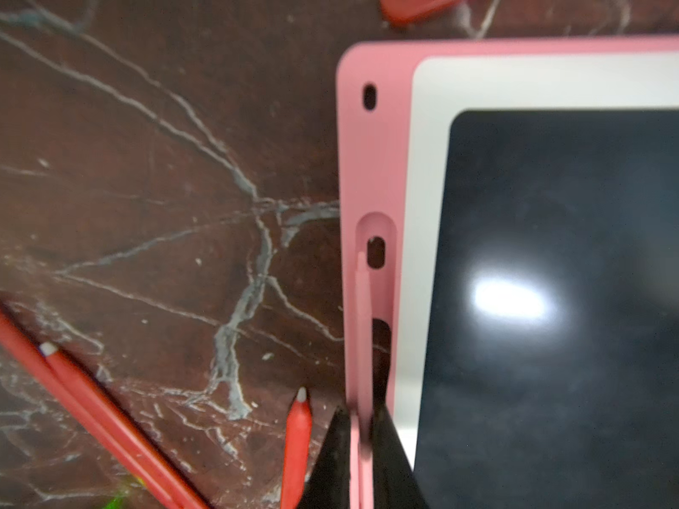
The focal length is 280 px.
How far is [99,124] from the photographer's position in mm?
75

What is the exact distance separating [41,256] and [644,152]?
0.161m

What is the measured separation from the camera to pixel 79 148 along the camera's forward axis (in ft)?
0.257

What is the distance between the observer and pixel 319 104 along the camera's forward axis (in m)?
0.065

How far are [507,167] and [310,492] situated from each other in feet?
0.259

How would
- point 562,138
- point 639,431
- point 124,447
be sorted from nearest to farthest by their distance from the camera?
point 562,138 → point 639,431 → point 124,447

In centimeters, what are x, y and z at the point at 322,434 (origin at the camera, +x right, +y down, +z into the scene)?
(-0.6, 6.4, 10.9)

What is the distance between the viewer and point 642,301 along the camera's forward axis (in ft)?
0.221

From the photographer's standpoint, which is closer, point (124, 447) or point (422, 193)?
point (422, 193)

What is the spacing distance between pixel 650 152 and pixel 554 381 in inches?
2.40

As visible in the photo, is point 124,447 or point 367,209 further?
point 124,447

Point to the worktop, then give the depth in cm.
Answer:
(130, 177), 7.9 cm

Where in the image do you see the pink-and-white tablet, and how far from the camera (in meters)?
(427, 198), 0.065 meters

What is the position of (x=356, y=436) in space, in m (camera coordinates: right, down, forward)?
(0.006, 0.056, 0.094)

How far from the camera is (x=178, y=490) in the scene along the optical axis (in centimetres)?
13.1

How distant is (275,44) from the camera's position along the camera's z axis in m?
0.062

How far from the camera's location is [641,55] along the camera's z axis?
0.050 metres

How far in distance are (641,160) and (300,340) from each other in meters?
0.096

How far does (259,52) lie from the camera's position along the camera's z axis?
6.3cm
